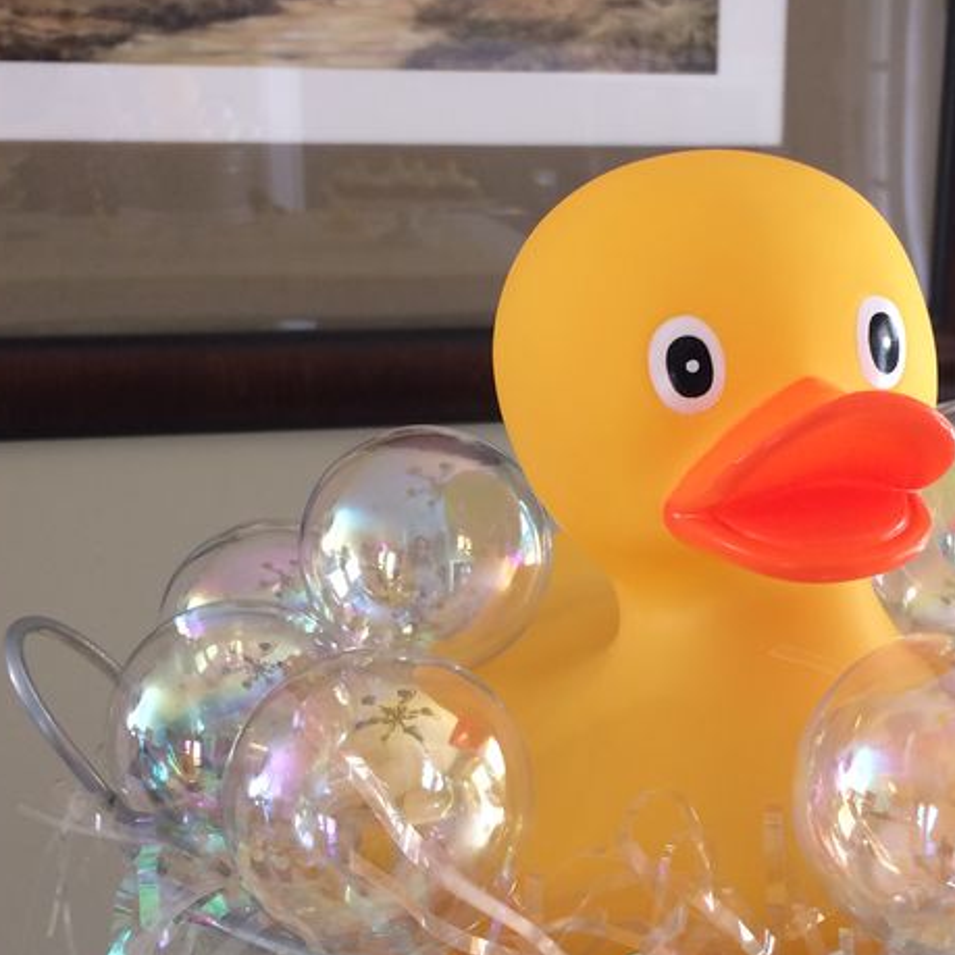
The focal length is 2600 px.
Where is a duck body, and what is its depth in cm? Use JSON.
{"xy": [704, 494], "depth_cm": 75.7}
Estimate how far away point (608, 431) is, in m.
0.783
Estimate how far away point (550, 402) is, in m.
0.795
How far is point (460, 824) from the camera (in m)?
0.698
